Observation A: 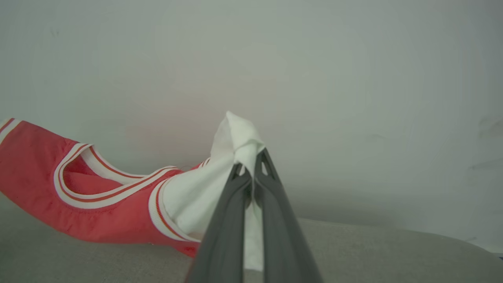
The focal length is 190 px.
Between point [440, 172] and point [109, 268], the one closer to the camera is point [109, 268].
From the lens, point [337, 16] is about twenty-five centimetres away.
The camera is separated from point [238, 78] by thirty-two centimetres.
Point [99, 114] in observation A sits forty centimetres from the camera.
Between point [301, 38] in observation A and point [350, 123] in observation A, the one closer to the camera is point [301, 38] in observation A.
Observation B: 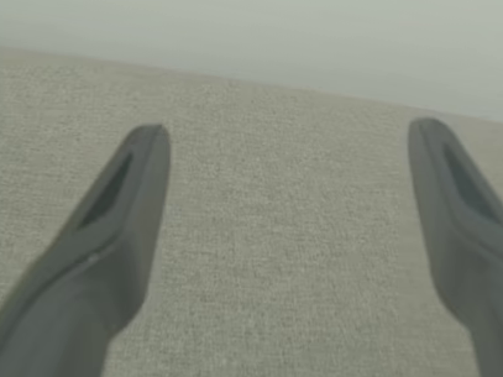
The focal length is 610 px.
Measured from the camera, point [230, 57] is sixty-two centimetres away.
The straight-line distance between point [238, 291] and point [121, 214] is twenty centimetres.
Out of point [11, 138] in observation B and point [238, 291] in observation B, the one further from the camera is point [11, 138] in observation B.
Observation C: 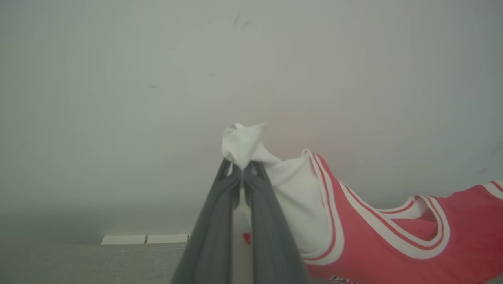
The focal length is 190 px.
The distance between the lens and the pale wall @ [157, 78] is twenty-six centimetres.
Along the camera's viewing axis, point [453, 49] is twenty-eight centimetres out.
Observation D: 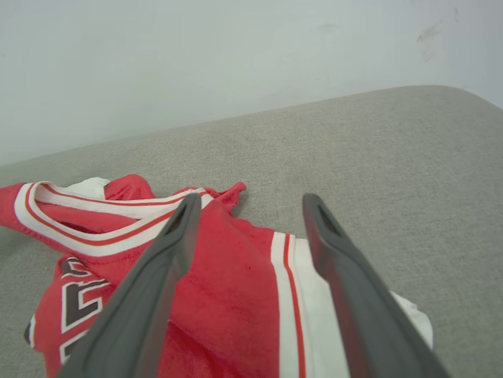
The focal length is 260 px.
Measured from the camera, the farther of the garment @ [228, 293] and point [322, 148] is point [322, 148].
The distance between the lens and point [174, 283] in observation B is twenty-eight centimetres.
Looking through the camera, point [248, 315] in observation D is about fourteen centimetres away.
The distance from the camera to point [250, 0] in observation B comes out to fifty-eight centimetres.
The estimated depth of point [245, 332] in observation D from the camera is fourteen centimetres.
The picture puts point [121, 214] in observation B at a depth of eight centimetres.
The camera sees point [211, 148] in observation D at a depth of thirty-four centimetres.
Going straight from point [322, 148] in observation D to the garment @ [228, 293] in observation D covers twenty-one centimetres.
